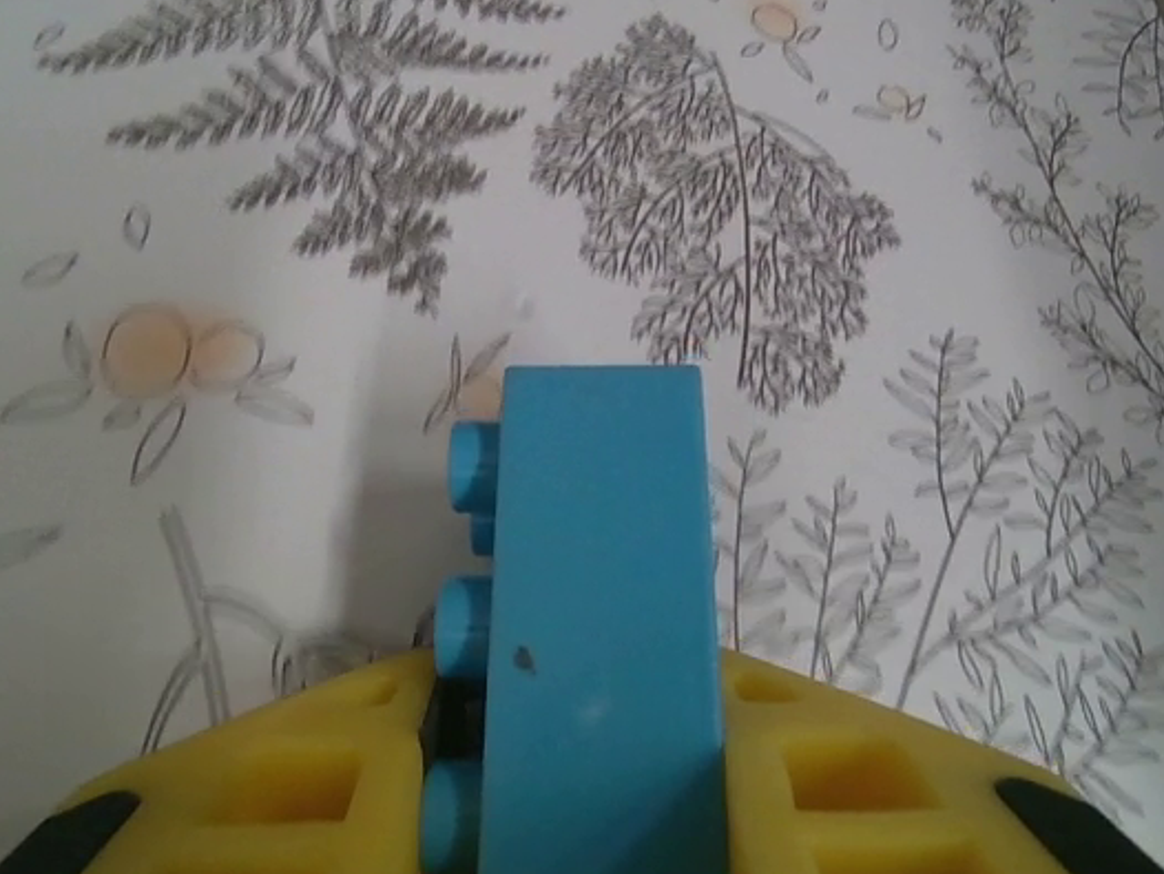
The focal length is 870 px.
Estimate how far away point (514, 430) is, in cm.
8.1
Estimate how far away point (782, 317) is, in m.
0.129
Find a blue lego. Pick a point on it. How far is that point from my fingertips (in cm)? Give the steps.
Where the fingertips would meet: pixel (564, 692), depth ≈ 9.4 cm
Blue lego: pixel (596, 598), depth ≈ 7.3 cm
Ahead = object depth - fingertip depth = 7.3 - 9.4 = -2.1 cm
Right of the fingertips ≈ 0.2 cm
Down from the fingertips ≈ -1.6 cm
Straight-line distance = √(ahead² + right² + down²) = √((-2.1)² + 0.2² + (-1.6)²) = 2.6 cm
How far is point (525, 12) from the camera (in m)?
0.149
